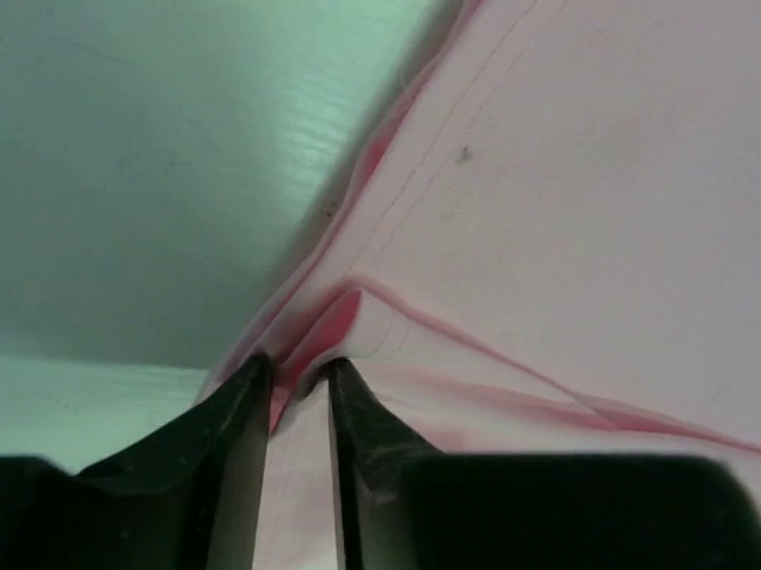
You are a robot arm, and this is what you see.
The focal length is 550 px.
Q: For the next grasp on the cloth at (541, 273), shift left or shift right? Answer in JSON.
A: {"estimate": "right"}
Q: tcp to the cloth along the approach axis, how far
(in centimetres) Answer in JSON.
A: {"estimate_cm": 1.9}
